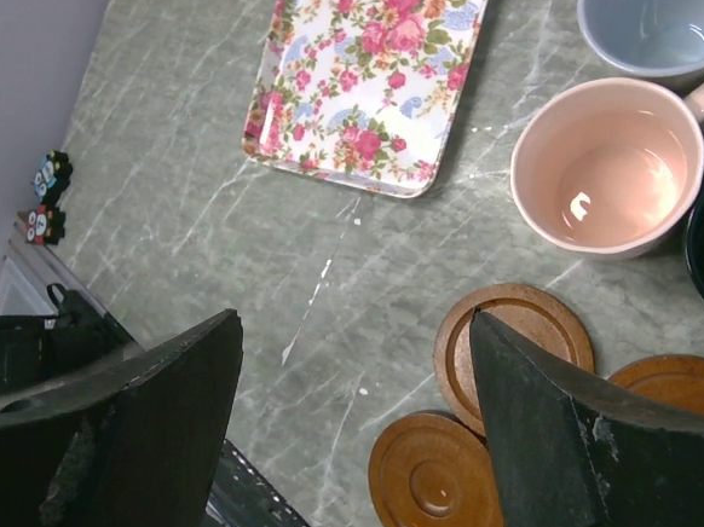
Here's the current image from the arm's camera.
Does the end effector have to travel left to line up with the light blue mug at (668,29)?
no
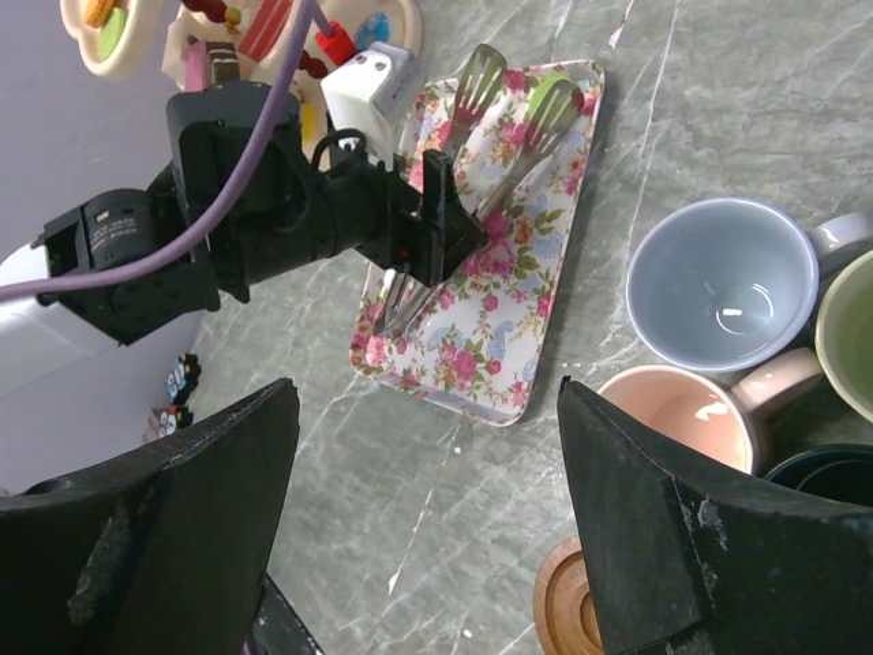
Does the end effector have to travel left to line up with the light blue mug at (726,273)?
no
